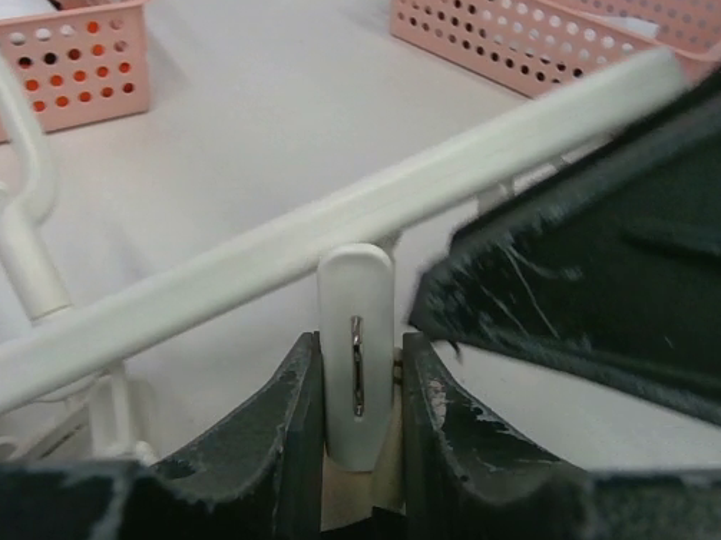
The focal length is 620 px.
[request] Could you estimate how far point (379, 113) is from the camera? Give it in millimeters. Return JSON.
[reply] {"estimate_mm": 485}
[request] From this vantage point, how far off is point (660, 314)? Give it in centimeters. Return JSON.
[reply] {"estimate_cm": 9.3}
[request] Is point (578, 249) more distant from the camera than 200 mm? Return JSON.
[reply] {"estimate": false}
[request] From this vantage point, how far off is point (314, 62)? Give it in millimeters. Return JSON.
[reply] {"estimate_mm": 538}
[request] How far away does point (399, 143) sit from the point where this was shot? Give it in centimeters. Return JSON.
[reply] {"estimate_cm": 45.6}
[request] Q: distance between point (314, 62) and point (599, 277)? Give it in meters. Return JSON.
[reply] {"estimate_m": 0.485}
